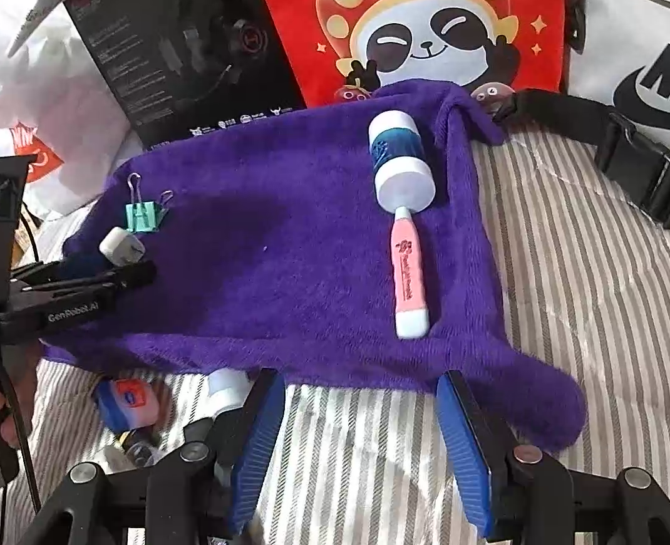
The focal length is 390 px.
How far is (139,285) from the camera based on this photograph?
0.854ft

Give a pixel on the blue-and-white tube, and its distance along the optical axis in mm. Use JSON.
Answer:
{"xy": [397, 161], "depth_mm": 218}

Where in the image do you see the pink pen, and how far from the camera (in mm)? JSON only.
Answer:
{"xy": [407, 274], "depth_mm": 197}

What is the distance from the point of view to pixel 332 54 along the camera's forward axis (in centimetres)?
27.3

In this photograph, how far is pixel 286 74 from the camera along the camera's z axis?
31.4 cm

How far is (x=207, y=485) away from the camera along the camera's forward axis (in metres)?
0.067

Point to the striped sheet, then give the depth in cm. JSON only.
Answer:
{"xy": [635, 356], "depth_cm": 14.6}

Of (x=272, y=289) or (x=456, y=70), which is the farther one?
(x=456, y=70)

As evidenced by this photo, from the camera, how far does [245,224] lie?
27.9 centimetres

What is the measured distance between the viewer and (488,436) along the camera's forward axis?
8.1cm

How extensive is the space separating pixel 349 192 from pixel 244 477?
0.220 m

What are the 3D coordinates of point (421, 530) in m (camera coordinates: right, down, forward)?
(0.035, 0.111, 0.135)

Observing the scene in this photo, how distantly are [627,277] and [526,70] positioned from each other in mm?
183

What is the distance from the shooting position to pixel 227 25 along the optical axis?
0.908ft

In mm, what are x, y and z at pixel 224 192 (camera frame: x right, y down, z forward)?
(-94, -67, 312)

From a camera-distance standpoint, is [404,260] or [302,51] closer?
[404,260]

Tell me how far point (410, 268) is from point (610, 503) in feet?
0.502

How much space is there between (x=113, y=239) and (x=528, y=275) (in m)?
0.308

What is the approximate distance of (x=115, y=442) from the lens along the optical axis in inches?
8.01

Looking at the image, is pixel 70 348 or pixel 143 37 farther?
pixel 143 37
